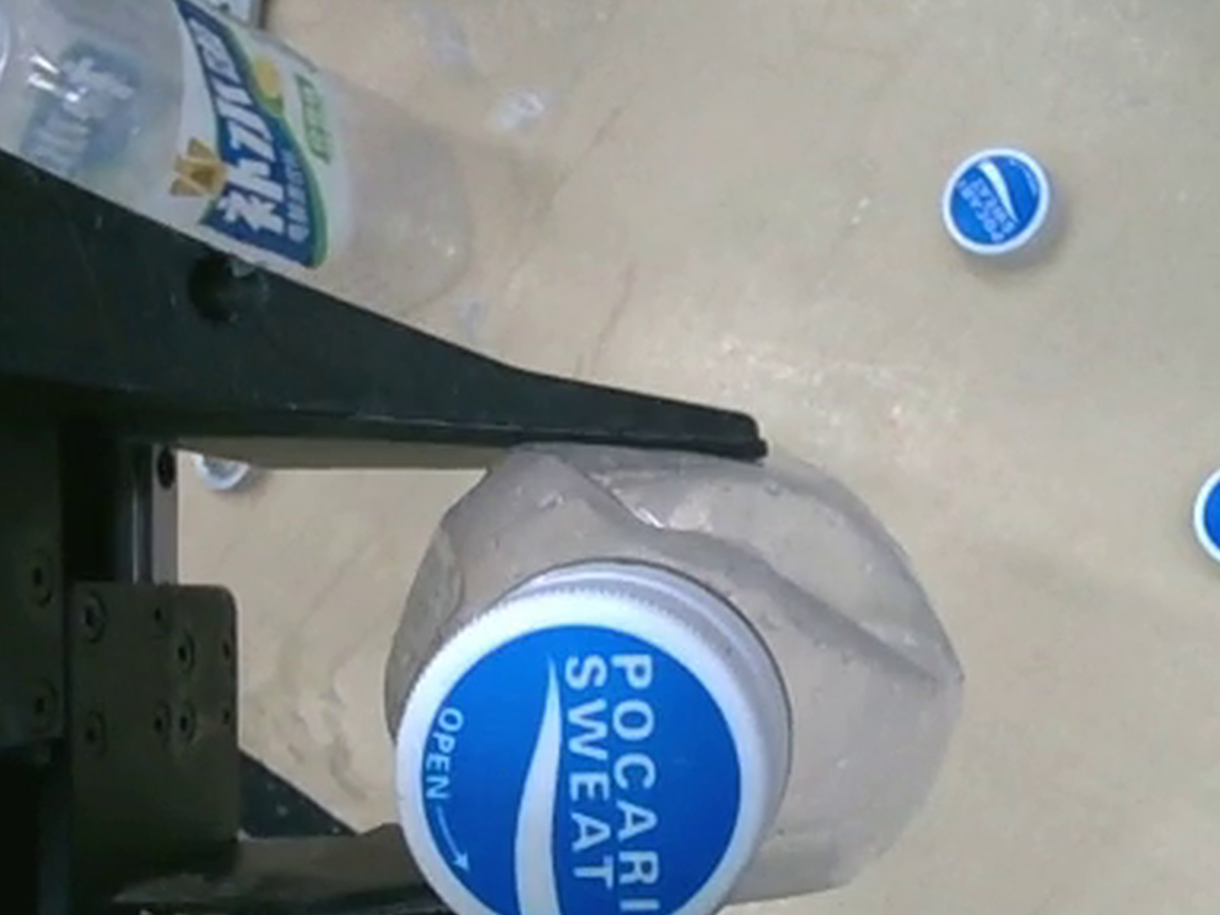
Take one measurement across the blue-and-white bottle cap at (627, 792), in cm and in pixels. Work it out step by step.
True span ≈ 2.8 cm
Edges: (464, 629), (729, 894)
Apparent span = √((729 - 464)² + (894 - 629)²) = 375 px
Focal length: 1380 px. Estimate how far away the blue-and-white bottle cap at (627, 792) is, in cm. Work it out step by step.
Depth = focal length × true span / apparent span = 1380 × 2.8 / 375 = 10.3 cm
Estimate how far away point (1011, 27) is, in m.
0.388
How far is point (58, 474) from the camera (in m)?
0.163
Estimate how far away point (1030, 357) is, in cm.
38.9
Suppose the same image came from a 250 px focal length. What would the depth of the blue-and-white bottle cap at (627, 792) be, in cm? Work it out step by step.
Depth = focal length × true span / apparent span = 250 × 2.8 / 375 = 1.9 cm
